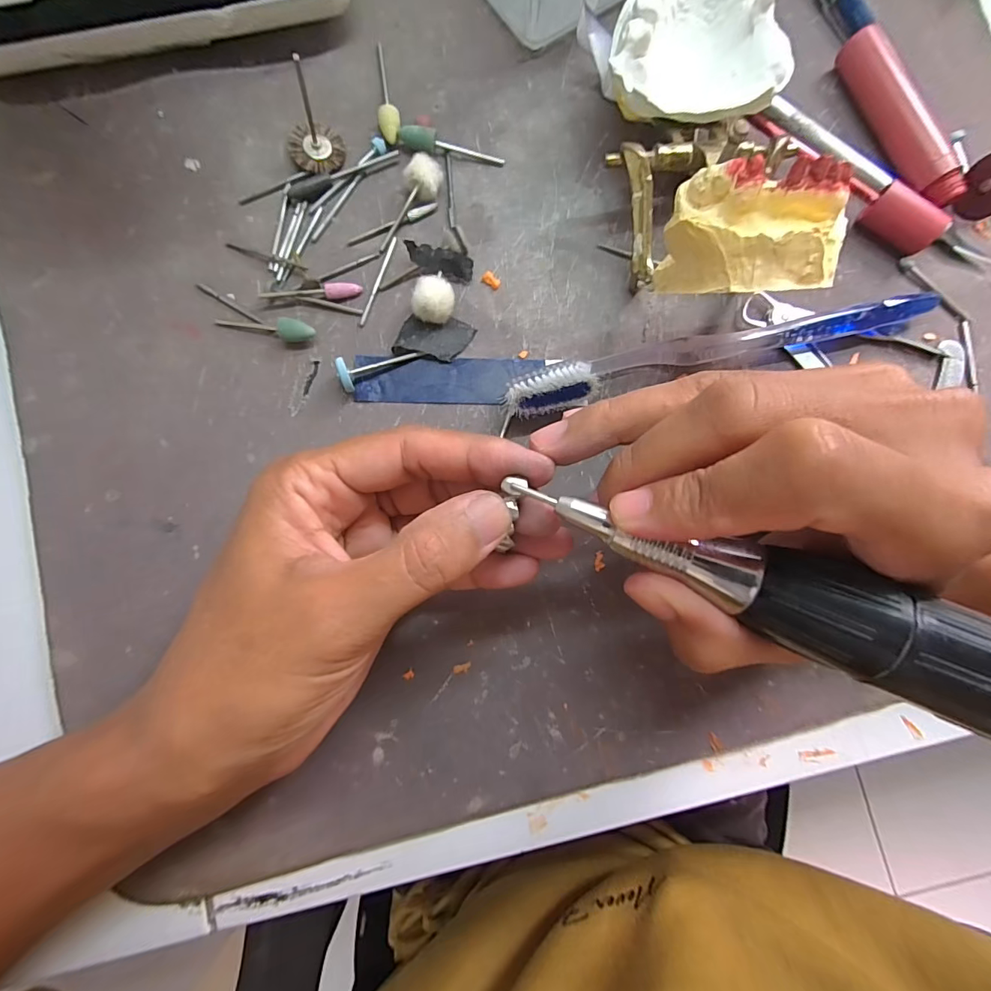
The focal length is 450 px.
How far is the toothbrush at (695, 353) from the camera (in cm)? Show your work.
Edges: (505, 399), (937, 297)
Physical span across the line of sight ≈ 18.9 cm
Span in pixels = sqrt((937 - 505)^2 + (399 - 297)^2) = 444 px
Distance from the camera = focal length * physical span / span in pixels = 450 * 18.9 / 444 = 19.2 cm
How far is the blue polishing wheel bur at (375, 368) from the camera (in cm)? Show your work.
Edges: (334, 362), (421, 357)
Physical span across the line of sight ≈ 3.8 cm
Span in pixels = sqrt((421 - 334)^2 + (362 - 357)^2) = 87 px
Distance from the camera = focal length * physical span / span in pixels = 450 * 3.8 / 87 = 19.7 cm
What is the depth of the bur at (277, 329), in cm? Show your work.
Edges: (218, 320), (314, 339)
Physical span across the line of sight ≈ 4.3 cm
Span in pixels = sqrt((314 - 218)^2 + (339 - 320)^2) = 98 px
Distance from the camera = focal length * physical span / span in pixels = 450 * 4.3 / 98 = 19.7 cm
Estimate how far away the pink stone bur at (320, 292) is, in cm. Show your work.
Edges: (262, 294), (361, 294)
Physical span across the line of sight ≈ 4.4 cm
Span in pixels = 361 - 262 = 99 px
Distance from the camera = focal length * physical span / span in pixels = 450 * 4.4 / 99 = 20.0 cm
